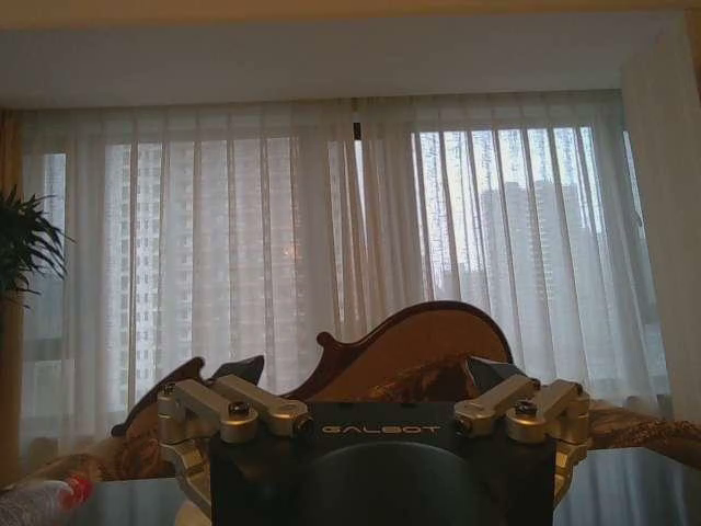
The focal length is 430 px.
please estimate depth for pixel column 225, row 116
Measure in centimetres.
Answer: About 253.6 centimetres.
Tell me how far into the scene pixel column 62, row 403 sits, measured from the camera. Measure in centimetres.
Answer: That's 230.1 centimetres.
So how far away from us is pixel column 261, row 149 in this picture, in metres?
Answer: Somewhere near 2.523 metres.
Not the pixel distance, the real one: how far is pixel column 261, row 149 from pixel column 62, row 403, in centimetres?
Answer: The distance is about 178.7 centimetres.
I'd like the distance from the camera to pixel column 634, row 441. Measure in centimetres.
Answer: The depth is 93.6 centimetres.
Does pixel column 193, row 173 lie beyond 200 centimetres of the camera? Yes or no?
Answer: yes
